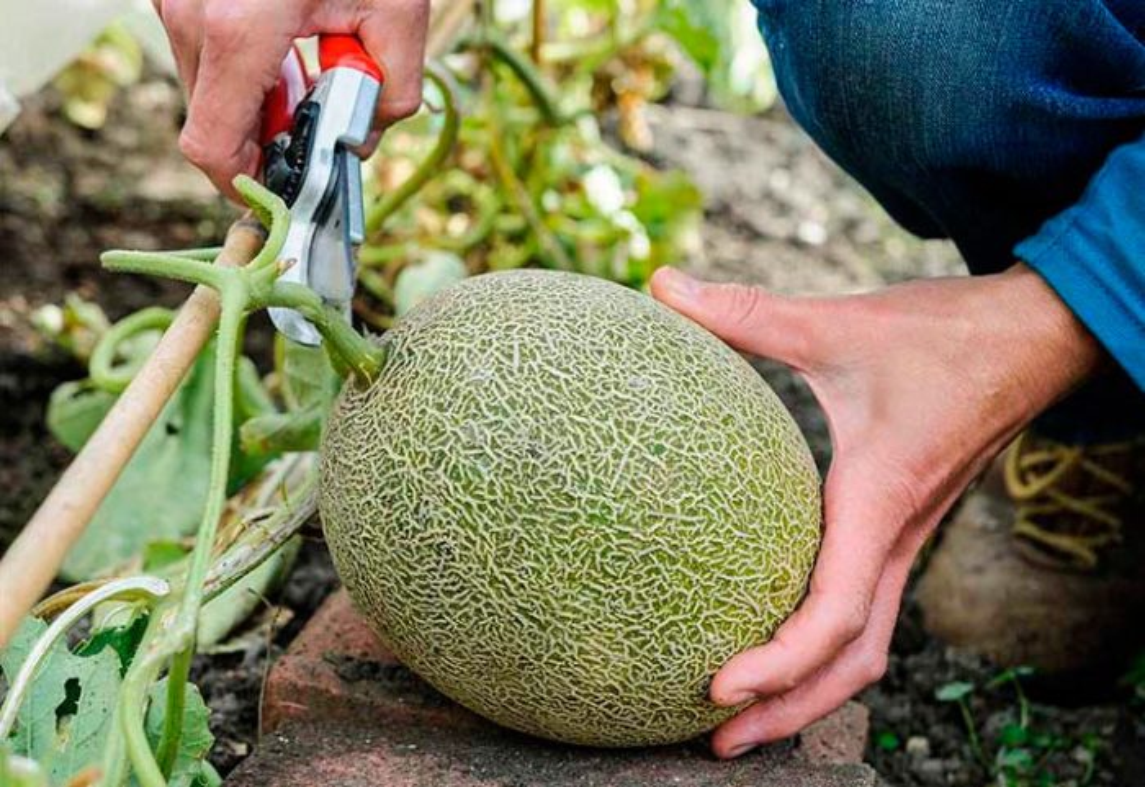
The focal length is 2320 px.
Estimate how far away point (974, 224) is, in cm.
98.7
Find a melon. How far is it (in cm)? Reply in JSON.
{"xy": [570, 506], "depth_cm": 77.9}
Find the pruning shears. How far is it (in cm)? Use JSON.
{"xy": [321, 169], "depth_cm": 81.5}
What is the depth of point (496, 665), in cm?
79.3
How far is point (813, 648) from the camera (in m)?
0.808
